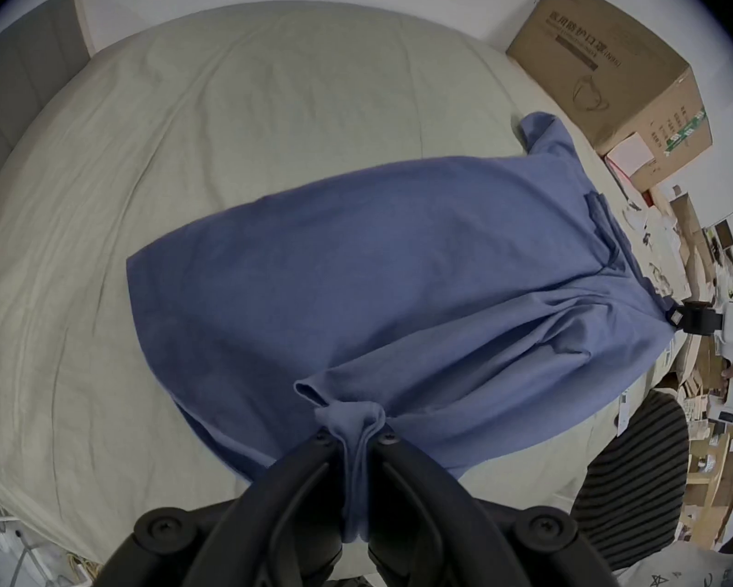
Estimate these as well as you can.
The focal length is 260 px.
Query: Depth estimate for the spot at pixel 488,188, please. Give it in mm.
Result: 209 millimeters.
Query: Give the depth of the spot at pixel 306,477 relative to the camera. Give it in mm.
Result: 63 millimeters.
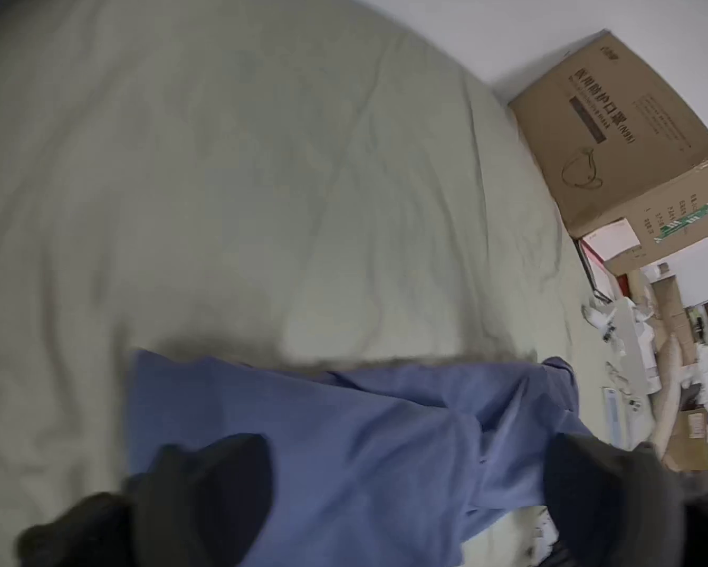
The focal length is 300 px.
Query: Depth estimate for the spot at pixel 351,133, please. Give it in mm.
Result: 310 millimeters.
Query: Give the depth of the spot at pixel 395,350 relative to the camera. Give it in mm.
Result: 232 millimeters.
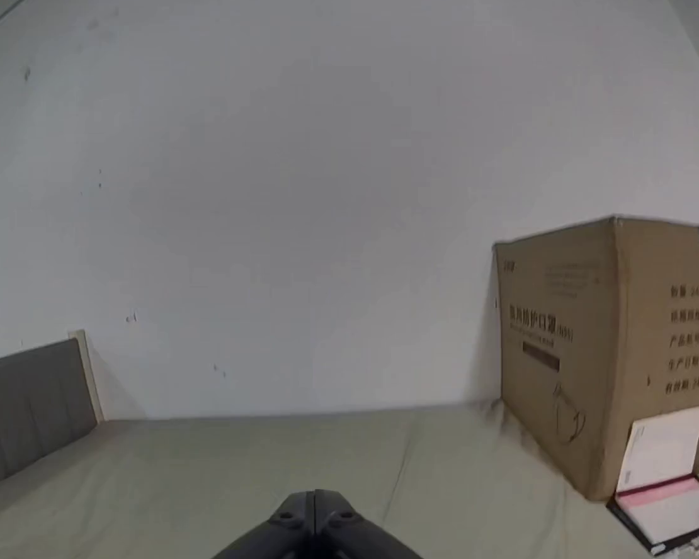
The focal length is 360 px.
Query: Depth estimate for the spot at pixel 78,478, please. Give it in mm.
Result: 645 millimeters.
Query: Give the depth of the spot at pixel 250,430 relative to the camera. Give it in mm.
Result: 964 millimeters.
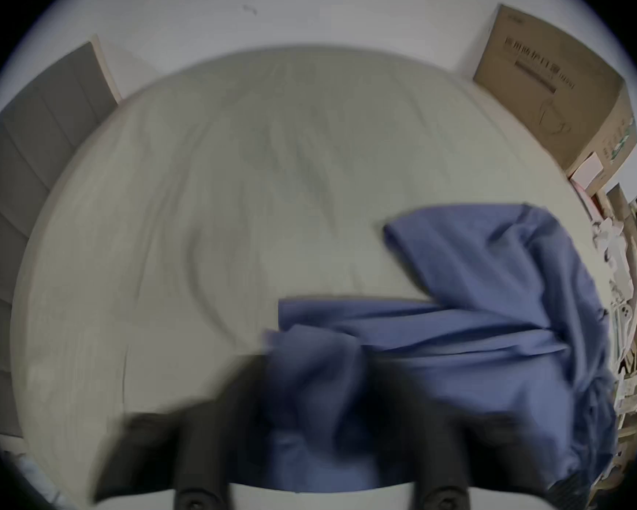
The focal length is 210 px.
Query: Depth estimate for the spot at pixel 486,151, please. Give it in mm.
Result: 217 millimeters.
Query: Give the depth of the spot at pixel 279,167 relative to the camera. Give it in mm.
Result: 169 millimeters.
